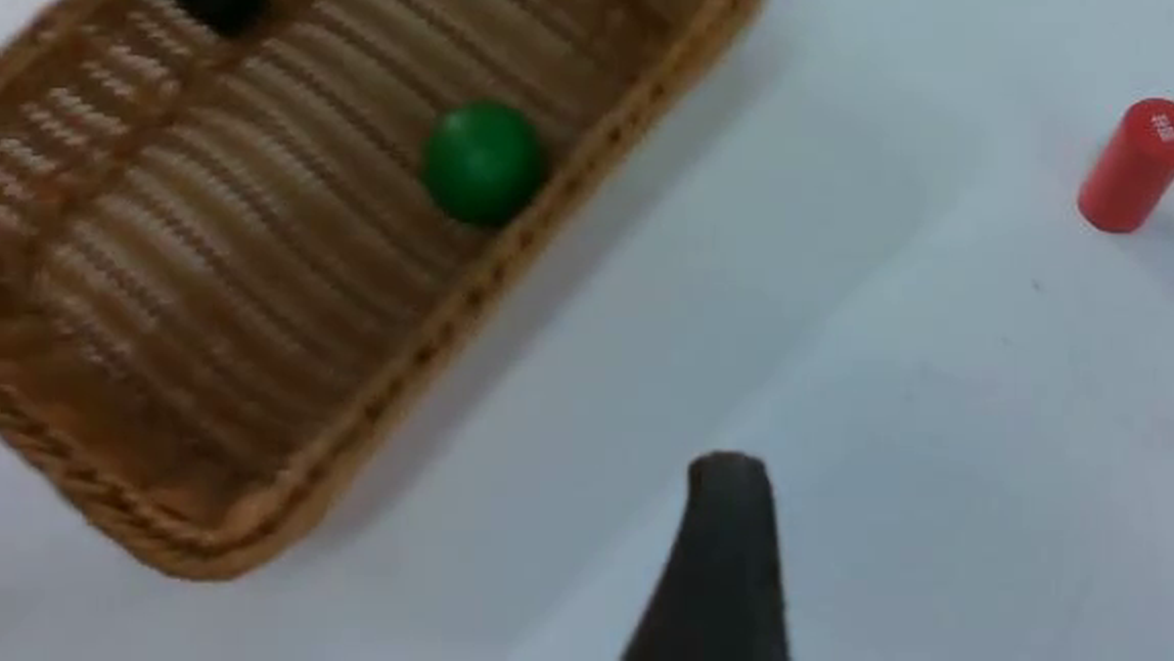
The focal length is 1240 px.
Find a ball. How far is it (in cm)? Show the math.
Location: (485, 158)
Edge pixels: (439, 206), (526, 119)
Size in pixels = sqrt((526 - 439)**2 + (206 - 119)**2) = 123 px
Real size ~ 5.0 cm
Depth = focal length * real size / size in pixels = 1240 * 5.0 / 123 = 50.4 cm
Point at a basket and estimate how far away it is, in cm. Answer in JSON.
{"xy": [232, 287], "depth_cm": 50.7}
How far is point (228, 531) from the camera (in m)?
0.385
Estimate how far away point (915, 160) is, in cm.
54.8
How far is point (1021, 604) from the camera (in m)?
0.447
